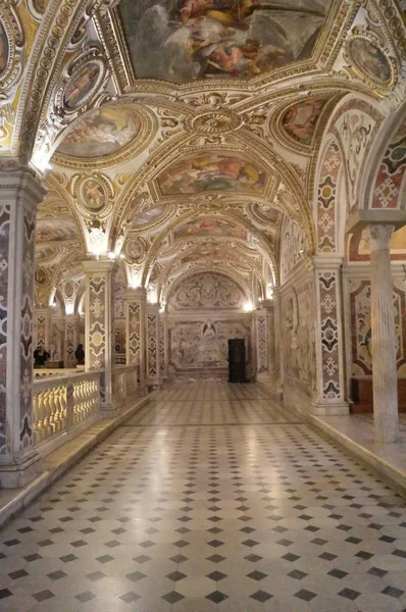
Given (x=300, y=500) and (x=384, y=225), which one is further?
(x=384, y=225)

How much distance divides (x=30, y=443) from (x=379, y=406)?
6.06 metres

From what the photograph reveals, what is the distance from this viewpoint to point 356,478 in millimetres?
7770

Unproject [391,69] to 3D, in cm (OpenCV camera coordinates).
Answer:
(274, -343, 743)

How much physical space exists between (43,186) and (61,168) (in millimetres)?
5792

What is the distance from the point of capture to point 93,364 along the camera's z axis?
546 inches

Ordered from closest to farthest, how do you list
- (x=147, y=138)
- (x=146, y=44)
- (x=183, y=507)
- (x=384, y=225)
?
(x=183, y=507) → (x=146, y=44) → (x=384, y=225) → (x=147, y=138)

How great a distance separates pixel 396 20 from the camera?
6691mm

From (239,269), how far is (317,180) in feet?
58.8

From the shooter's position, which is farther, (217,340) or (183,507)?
(217,340)

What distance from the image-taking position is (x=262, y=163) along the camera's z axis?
43.1 feet

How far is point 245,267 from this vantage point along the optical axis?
98.7 ft

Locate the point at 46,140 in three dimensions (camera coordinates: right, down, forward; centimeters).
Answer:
(-235, -249, 768)

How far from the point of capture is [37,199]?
7.46m

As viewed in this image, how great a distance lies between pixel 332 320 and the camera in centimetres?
1367

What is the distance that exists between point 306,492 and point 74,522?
3.12m

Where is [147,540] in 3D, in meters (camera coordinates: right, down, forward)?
(-0.58, 2.45, 5.33)

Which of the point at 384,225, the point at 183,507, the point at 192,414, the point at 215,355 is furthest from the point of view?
the point at 215,355

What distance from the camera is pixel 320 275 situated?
1375cm

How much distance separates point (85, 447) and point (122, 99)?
21.5ft

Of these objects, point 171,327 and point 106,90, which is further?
point 171,327

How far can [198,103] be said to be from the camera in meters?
10.3

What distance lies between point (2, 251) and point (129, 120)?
549 cm
